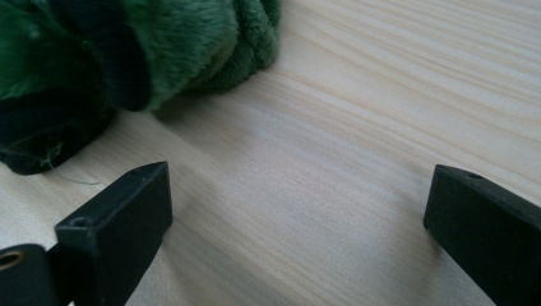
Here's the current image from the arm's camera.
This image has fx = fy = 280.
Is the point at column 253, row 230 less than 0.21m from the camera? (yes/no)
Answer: yes
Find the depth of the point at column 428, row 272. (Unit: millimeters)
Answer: 92mm
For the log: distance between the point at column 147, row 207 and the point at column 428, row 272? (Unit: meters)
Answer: 0.09m
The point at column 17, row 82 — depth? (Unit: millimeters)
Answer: 82mm
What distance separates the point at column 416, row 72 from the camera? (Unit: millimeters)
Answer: 133mm
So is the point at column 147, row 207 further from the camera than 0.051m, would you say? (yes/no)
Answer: yes
